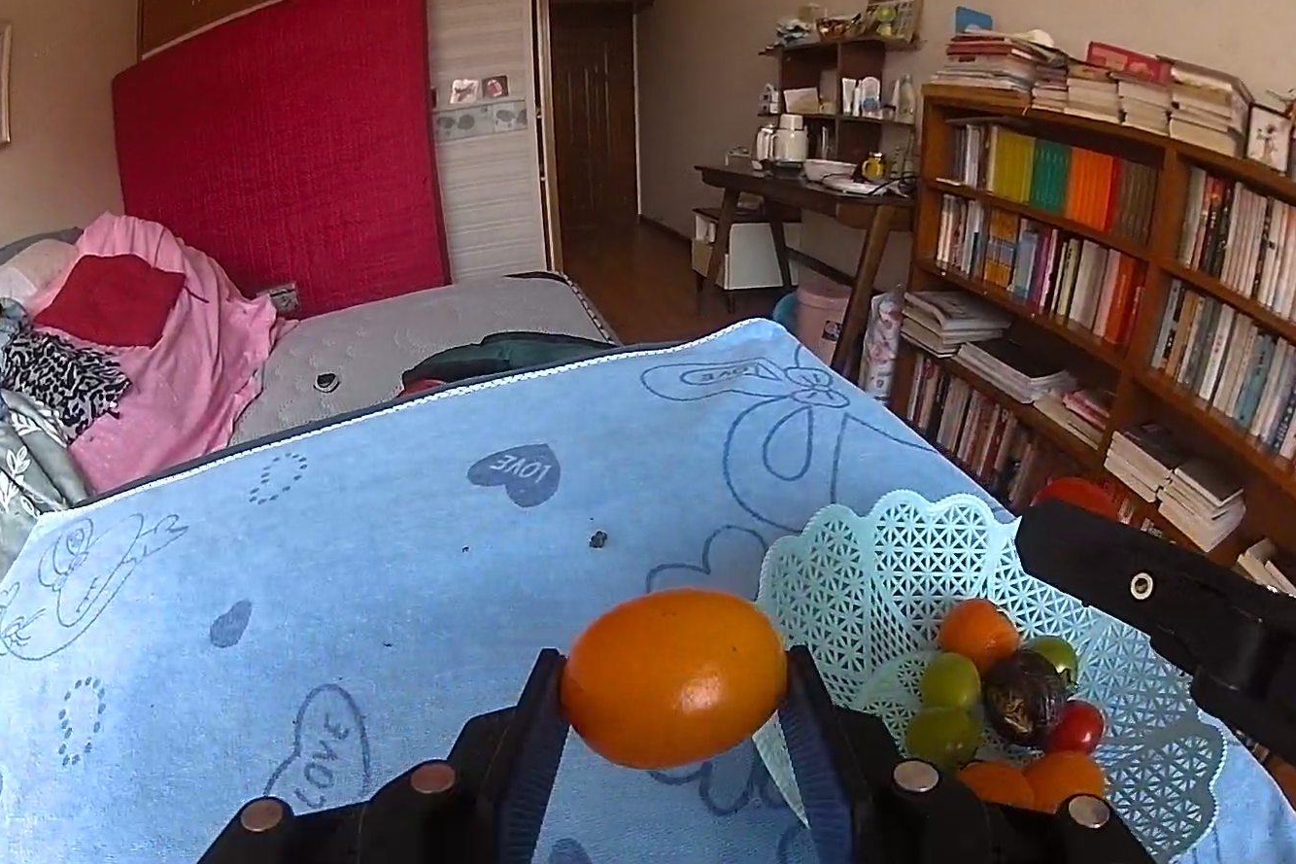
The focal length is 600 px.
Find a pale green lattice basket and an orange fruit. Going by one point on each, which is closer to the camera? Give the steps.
Pale green lattice basket: at (875, 570), depth ≈ 27.7 cm
Orange fruit: at (676, 678), depth ≈ 10.1 cm
Comparison: 10.1 < 27.7
Answer: orange fruit
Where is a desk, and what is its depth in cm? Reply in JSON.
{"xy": [807, 200], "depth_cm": 166.6}
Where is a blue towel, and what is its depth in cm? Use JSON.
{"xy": [341, 599], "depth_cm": 30.1}
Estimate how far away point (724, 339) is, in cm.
57.6
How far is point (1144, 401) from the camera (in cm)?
103.6
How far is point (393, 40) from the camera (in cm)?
192.5
